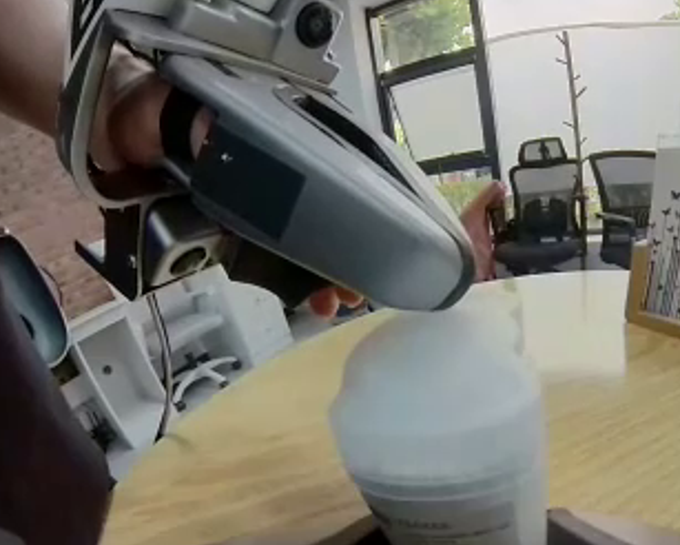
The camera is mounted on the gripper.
please estimate depth for the spot at pixel (594, 140)
[feet] Tell me briefly.
6.5 feet or so.

What's the range from the camera to the spot at pixel (568, 52)? [feet] Tell me briefly.
Depth: 5.0 feet.

Along the viewing direction, how far away is the spot at pixel (557, 116)? [feet] Tell me briefly.
Depth: 7.0 feet.

Say the depth of the spot at pixel (497, 240). [feet] Answer in a sentence.
That's 6.7 feet.

How far away does the spot at pixel (619, 136) sit from the point where this was shot? [feet] Answer in a sentence.
That's 6.1 feet.

So how far is the spot at pixel (557, 116) from the spot at pixel (561, 337)? [feet] Tell me briefly.
8.8 feet or so.

Which one is more in the foreground, the spot at pixel (561, 337) or the spot at pixel (182, 306)? Answer in a sentence.
I'd say the spot at pixel (561, 337).

Taking depth into account, what's the distance between the spot at pixel (619, 136) and the spot at pixel (594, 140)? [feet] Answer in a sentence.
That's roughly 0.6 feet.

